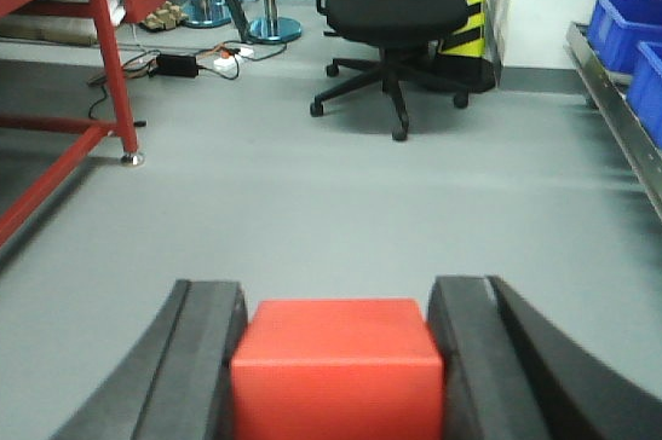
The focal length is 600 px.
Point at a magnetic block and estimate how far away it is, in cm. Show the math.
Location: (337, 380)
Edge pixels: (232, 382), (441, 382)
Size in the image = 441 − 232 = 209 px
Real size ≈ 3.2 cm
Depth = focal length × real size / size in the image = 600 × 3.2 / 209 = 9.2 cm
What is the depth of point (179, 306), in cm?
10.2
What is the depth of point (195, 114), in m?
2.346
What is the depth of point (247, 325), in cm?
11.0
